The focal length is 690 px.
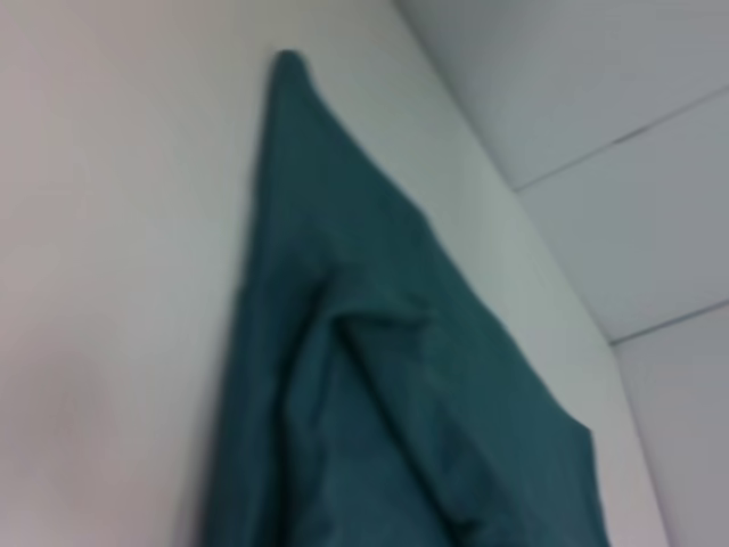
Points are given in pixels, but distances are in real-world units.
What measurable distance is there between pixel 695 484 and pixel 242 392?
894 mm

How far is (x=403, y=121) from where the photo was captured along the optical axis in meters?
0.661

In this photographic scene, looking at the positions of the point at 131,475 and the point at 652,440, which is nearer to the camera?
the point at 131,475

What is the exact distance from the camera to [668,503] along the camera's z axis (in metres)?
0.974

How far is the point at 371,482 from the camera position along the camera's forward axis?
336 mm

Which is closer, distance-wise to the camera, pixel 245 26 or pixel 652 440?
pixel 245 26

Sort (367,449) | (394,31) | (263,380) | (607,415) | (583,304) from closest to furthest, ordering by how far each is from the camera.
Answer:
(263,380) → (367,449) → (394,31) → (607,415) → (583,304)

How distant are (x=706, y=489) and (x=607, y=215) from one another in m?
0.400

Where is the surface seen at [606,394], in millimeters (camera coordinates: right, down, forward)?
(348, 163, 975)

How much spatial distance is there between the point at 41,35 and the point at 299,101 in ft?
0.643

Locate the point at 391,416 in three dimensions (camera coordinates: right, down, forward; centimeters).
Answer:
(1.9, 7.7, 38.3)

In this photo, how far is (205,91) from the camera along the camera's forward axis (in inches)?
14.17

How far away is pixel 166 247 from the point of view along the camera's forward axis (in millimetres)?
279

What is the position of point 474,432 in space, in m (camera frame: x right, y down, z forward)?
(0.082, 0.108, 0.484)

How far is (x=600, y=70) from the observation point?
2.858 ft

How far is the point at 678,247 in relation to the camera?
1.049m

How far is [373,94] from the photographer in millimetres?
612

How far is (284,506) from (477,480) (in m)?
0.210

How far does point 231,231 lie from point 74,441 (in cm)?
14.0

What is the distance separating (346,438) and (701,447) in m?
0.845

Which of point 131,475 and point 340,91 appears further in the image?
point 340,91

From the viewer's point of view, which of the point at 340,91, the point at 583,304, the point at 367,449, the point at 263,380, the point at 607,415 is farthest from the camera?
the point at 583,304

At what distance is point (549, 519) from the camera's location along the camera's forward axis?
0.546 meters
